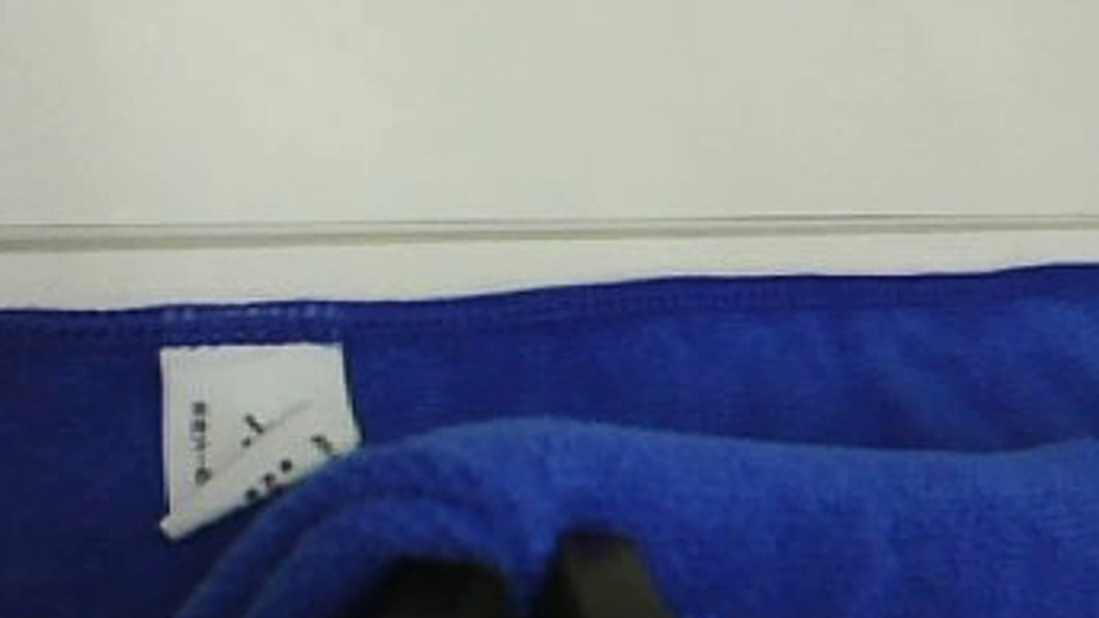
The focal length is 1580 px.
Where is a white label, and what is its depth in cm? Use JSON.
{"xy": [254, 443], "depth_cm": 21.7}
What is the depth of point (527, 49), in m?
0.276
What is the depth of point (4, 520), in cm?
20.0
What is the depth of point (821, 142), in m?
0.294
